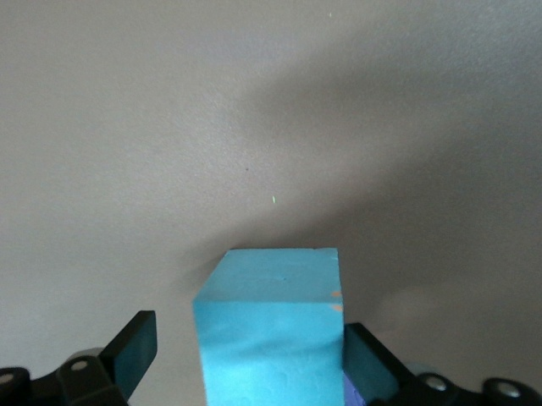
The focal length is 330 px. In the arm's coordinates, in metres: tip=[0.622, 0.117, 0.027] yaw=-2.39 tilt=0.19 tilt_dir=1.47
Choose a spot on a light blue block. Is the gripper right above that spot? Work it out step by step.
Light blue block: pixel (268, 308)
Spot straight below the gripper: (253, 330)
Error right in the picture ≈ 0.013 m
Error up in the picture ≈ 0.029 m
Picture right, in the arm's axes = (cos(yaw), sin(yaw)) = (cos(-2.39), sin(-2.39)) = (-0.731, -0.683)
Picture up, in the arm's axes = (-sin(yaw), cos(yaw)) = (0.683, -0.731)
Move = error right × picture right + error up × picture up = 0.013 × (-0.731, -0.683) + 0.029 × (0.683, -0.731) = (0.010, -0.030) m
Target = tip + move = (0.622, 0.117) + (0.010, -0.030) = (0.632, 0.087) m
Length of the move = √(0.010² + (-0.030)²) = 0.032 m
Lined up (within 0.02 m)? 0.032 ≥ 0.02, so no
